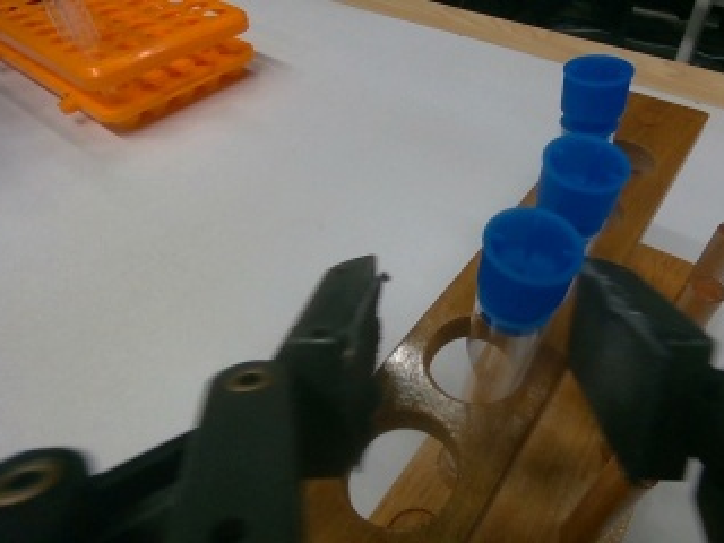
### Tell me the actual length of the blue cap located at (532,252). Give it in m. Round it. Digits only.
0.02

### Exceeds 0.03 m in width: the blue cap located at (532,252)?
no

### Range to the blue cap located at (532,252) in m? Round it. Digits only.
0.07

